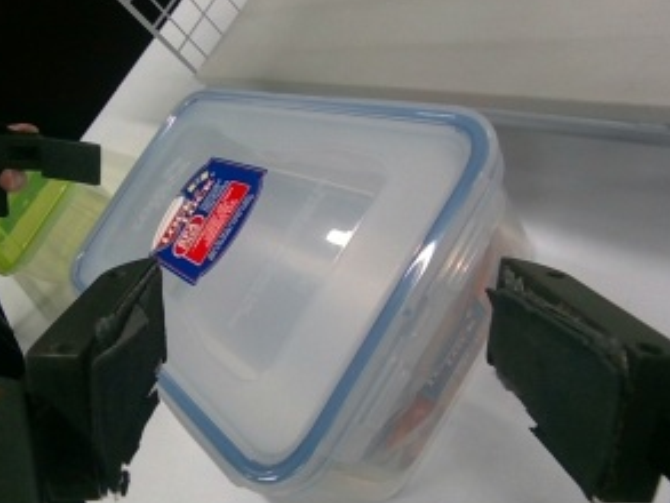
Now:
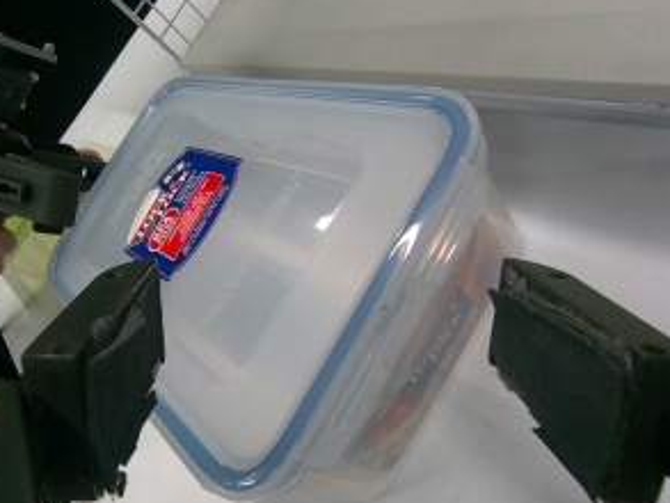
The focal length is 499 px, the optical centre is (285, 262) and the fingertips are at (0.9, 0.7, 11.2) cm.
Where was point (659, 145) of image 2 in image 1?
[665, 163]
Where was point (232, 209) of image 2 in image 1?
[256, 217]
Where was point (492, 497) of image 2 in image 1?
[503, 498]
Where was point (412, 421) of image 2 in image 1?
[428, 423]
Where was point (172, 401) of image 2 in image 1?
[199, 400]
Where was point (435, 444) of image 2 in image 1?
[448, 447]
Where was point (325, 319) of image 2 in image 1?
[349, 322]
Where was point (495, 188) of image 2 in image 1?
[510, 202]
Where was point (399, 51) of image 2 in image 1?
[414, 69]
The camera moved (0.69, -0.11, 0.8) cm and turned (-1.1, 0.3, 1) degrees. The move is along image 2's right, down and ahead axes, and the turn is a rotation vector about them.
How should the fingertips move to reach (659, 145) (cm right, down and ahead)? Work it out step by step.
Same point in image 1: (665, 163)
Lens distortion: small
Without the rotation = (665, 163) rotated by (1.1, -0.3, -1) degrees = (661, 147)
Disparity in x = 661 - 659 = 2 px, too small to triangulate
Depth: about 16.4 cm
Right of the camera: about 12.5 cm
Down from the camera: about -3.9 cm
From the fingertips = (right, down, depth) - fingertips = (12.5, -3.9, 16.4) - (0.9, 0.7, 11.2) = (11.6, -4.6, 5.2) cm
Between the fingers? no
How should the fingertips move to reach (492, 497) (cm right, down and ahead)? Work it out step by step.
Same point in image 1: (503, 498)
Lens distortion: small
Without the rotation = (503, 498) rotated by (1.1, -0.3, -1) degrees = (502, 482)
Disparity in y = 482 - 497 = -15 px
Pixels from centre = 482 - 262 = 220 px
Depth = (focal length * move down - pixels from centre * move ahead) / disparity = (499 * (-0.11) - 220 * 0.8) / (-15) = (-54.89 - 176) / (-15) = -230.89 / (-15) = 15.4 cm
Right of the camera = (x - centre x) * depth / focal length = (492 - 285) * 15.4 / 499 = 6.4 cm
Down from the camera = (y - centre y) * depth / focal length = (497 - 262) * 15.4 / 499 = 7.3 cm
From the fingertips = (right, down, depth) - fingertips = (6.4, 7.3, 15.4) - (0.9, 0.7, 11.2) = (5.5, 6.6, 4.2) cm
Between the fingers? no
